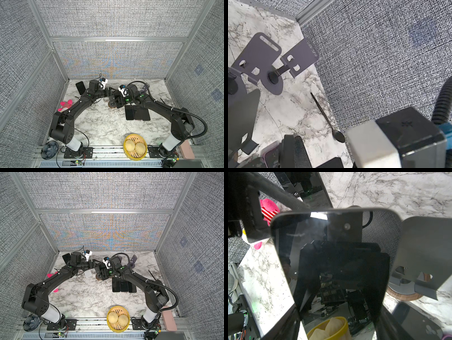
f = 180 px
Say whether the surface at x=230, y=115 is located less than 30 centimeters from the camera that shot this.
Yes
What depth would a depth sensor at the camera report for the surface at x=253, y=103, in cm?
The camera is 20.2 centimeters from the surface at x=253, y=103.
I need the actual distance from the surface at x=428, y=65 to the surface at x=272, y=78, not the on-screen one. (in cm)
Around 50.4 centimeters, point to point.
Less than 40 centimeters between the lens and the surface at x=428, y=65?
No
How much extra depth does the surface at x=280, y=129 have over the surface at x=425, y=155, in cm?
by 30.3 centimeters
